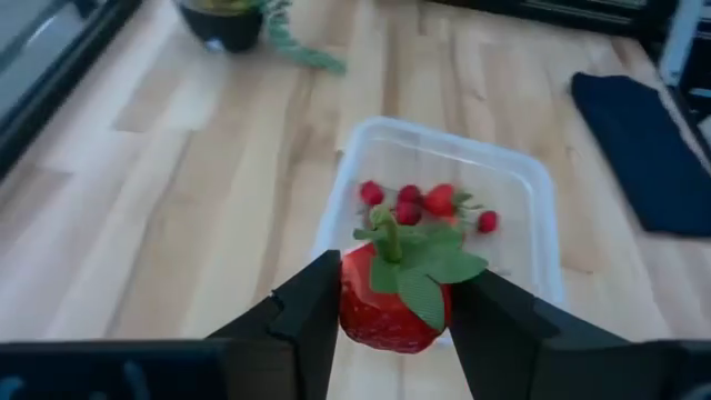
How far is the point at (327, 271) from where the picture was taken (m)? 0.089 m from the camera.
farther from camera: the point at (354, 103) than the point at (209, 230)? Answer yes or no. yes
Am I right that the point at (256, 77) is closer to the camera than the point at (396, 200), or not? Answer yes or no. no
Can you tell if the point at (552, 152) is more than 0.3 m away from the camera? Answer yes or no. yes
